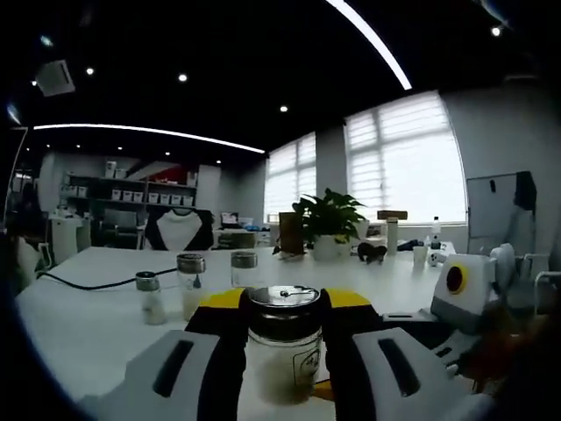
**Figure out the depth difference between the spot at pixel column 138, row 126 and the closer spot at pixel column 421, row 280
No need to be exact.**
Approx. 2.0 meters

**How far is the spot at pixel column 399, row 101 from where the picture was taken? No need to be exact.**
Approx. 1.9 meters

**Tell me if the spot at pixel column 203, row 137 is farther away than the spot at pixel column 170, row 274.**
Yes

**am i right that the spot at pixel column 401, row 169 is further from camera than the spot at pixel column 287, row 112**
No

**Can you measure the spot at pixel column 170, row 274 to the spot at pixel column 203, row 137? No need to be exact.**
Approx. 3.5 meters

